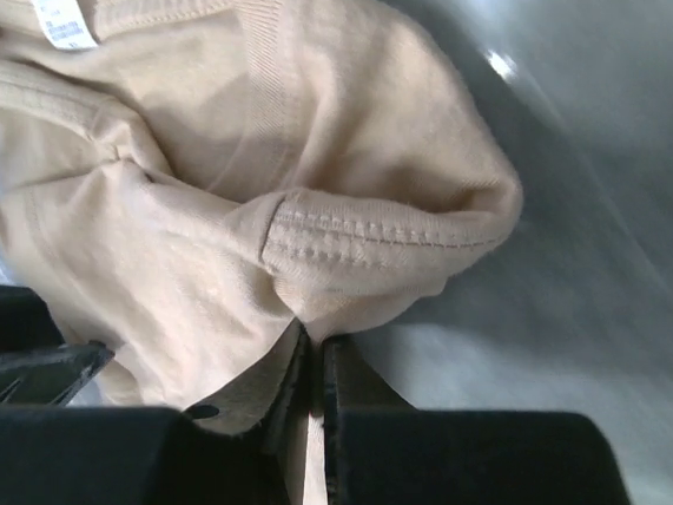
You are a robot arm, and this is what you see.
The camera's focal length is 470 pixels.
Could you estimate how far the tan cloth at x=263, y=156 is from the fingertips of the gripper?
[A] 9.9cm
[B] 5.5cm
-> B
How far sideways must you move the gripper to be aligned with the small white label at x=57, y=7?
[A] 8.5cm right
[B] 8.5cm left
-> B
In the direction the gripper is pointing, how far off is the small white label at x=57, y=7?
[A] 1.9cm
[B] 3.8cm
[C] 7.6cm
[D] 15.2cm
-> C
